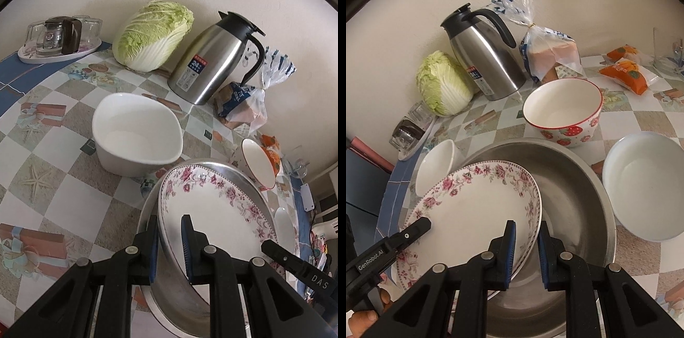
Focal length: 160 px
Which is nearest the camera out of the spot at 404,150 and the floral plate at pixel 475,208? the floral plate at pixel 475,208
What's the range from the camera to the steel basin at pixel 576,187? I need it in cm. approximately 14.7 cm
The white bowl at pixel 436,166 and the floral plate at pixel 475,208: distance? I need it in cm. approximately 18.4 cm
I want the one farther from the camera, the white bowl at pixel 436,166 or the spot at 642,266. the white bowl at pixel 436,166
